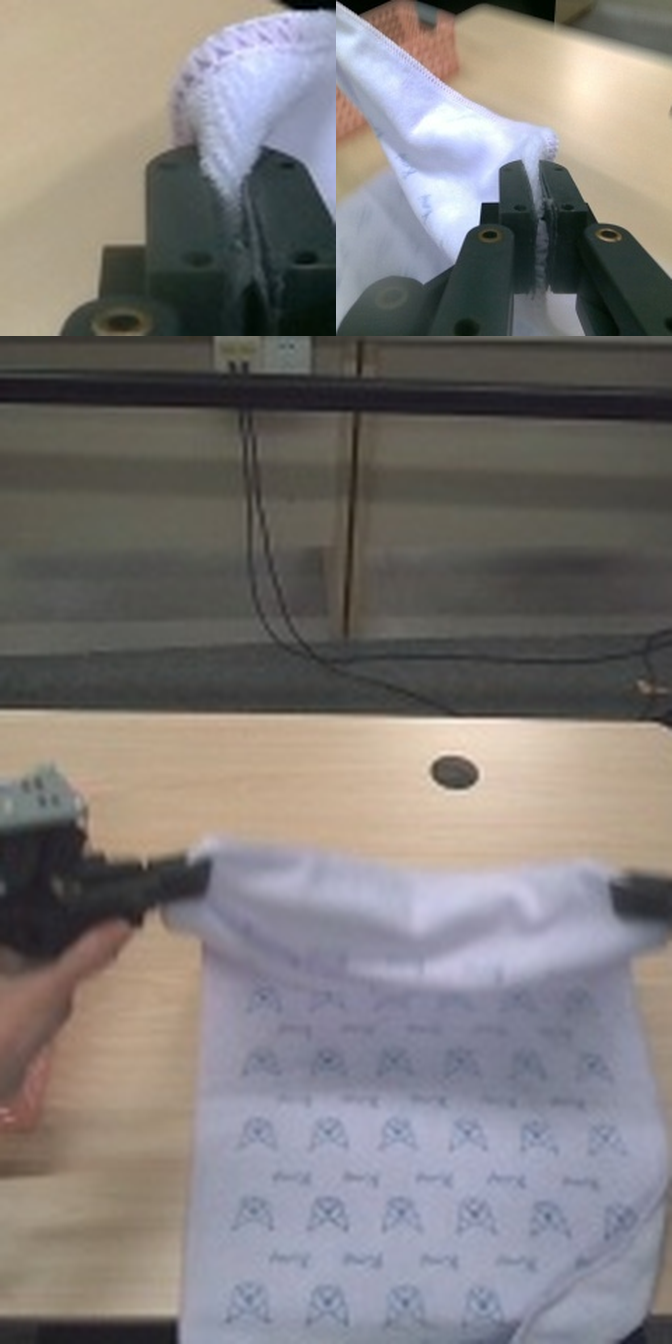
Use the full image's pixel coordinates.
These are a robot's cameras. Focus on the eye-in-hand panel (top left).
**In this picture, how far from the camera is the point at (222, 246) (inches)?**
I'd say 3.3 inches.

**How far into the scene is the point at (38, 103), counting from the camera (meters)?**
0.440 meters from the camera.

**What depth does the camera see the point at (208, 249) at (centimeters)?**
It's 8.4 centimeters away.

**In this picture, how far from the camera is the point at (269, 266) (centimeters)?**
Maybe 8.2 centimeters.

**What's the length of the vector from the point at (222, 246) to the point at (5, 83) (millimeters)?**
Roughly 382 millimeters.

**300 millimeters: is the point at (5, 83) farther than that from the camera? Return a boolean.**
True

